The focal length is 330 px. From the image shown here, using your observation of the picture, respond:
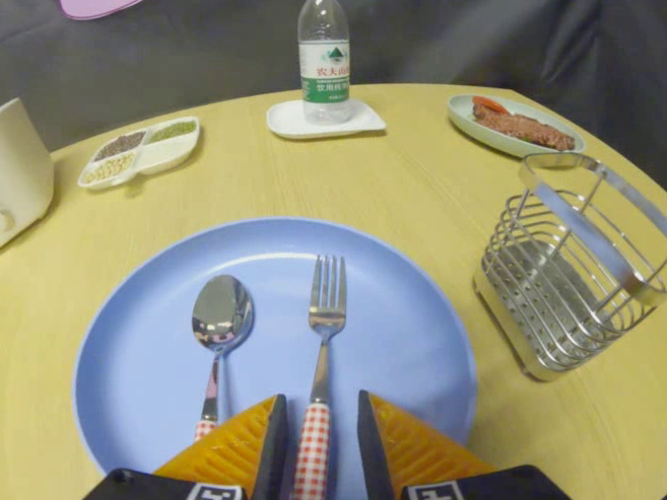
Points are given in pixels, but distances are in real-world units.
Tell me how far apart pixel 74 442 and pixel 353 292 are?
21.0cm

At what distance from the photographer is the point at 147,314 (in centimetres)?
18.2

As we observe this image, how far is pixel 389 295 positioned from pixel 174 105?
65.5cm

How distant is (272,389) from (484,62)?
2.895 ft

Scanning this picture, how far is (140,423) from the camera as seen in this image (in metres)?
0.129

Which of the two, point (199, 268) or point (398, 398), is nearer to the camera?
point (398, 398)

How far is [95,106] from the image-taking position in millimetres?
511

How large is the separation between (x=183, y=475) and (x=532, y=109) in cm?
65.5

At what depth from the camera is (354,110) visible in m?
0.449

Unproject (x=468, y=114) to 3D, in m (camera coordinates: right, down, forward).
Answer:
(0.211, -0.249, 0.453)

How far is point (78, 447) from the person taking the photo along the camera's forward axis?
115 mm

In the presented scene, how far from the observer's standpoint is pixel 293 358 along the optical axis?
167 mm

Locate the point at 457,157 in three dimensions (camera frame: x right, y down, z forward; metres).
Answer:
(0.146, -0.127, 0.361)

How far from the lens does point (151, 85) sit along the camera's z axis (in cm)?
52.8

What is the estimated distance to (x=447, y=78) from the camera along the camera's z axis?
0.664 m

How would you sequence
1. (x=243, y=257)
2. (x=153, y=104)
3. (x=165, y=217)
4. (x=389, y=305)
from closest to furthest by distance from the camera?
(x=389, y=305), (x=243, y=257), (x=165, y=217), (x=153, y=104)

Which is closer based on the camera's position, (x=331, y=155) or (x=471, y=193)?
(x=471, y=193)

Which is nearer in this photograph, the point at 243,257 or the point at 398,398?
the point at 398,398

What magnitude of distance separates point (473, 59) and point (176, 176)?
0.733 m

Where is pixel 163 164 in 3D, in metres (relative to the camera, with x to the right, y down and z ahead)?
(-0.191, -0.115, 0.334)

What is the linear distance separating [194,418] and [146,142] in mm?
396

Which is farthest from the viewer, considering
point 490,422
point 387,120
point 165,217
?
point 387,120

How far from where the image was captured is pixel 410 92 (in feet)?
1.850
